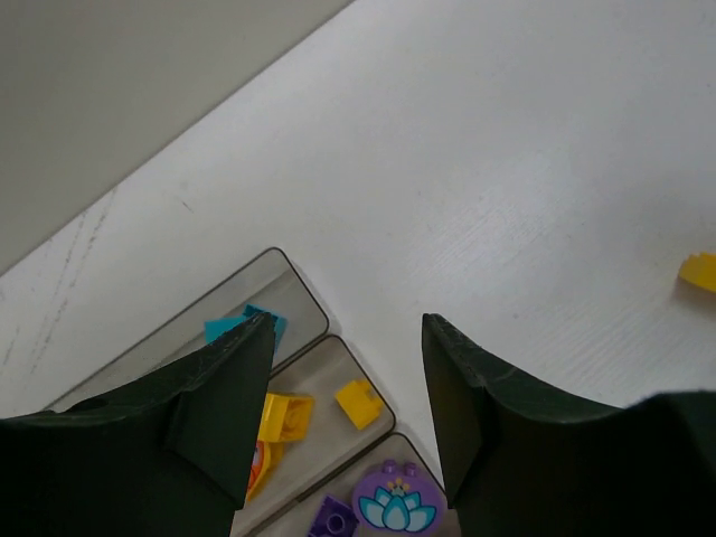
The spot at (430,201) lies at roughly 38.0 cm from the camera.
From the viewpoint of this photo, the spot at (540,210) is 36.8 cm away.
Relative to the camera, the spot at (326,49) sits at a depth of 42.4 cm.
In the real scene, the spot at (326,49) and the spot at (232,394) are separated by 40.4 cm, point to point.
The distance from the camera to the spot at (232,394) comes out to 10.6 cm.
